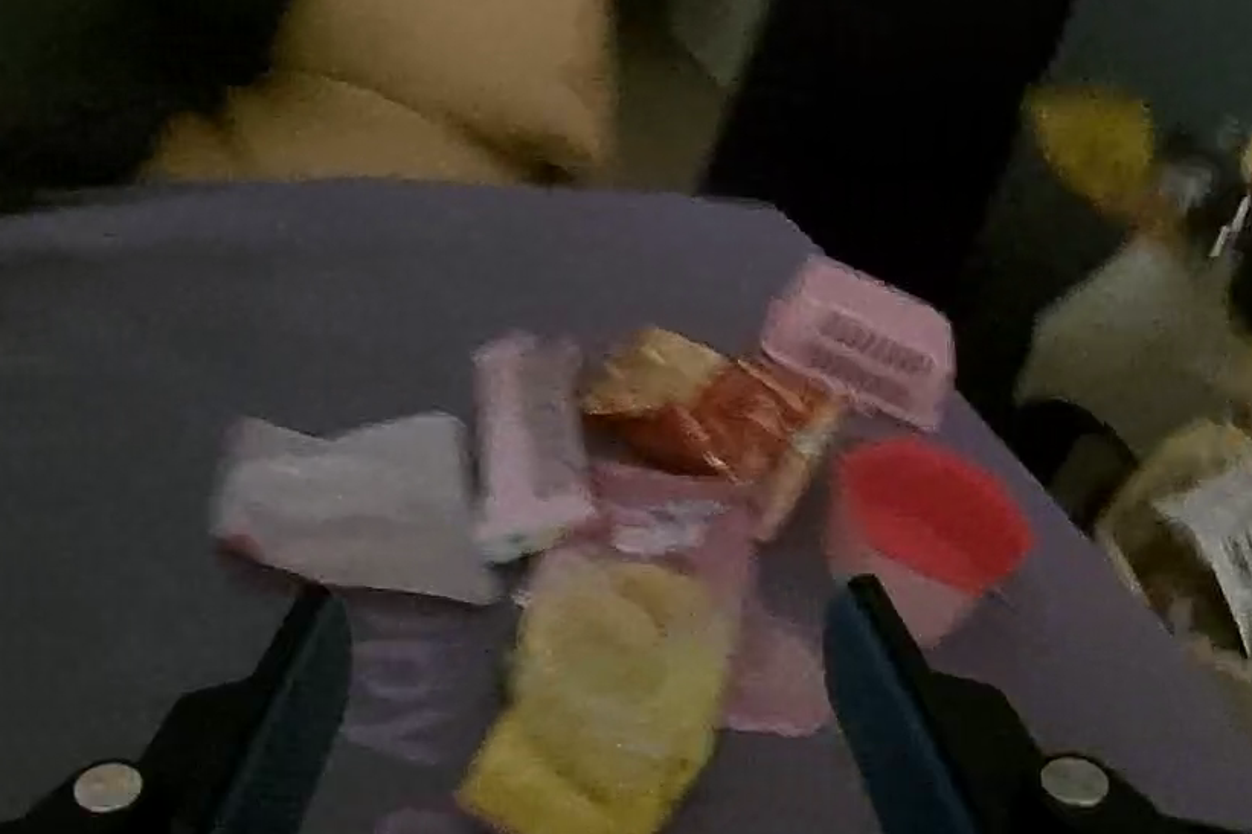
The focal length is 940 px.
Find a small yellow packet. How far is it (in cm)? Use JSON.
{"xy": [607, 700], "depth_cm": 21.6}
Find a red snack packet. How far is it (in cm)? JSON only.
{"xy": [714, 410], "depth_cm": 30.9}
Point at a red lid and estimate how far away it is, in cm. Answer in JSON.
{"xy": [927, 517], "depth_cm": 28.2}
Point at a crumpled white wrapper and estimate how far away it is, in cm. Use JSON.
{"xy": [348, 494], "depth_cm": 26.5}
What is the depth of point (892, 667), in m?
0.093
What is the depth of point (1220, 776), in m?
0.244
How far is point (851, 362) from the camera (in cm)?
37.3
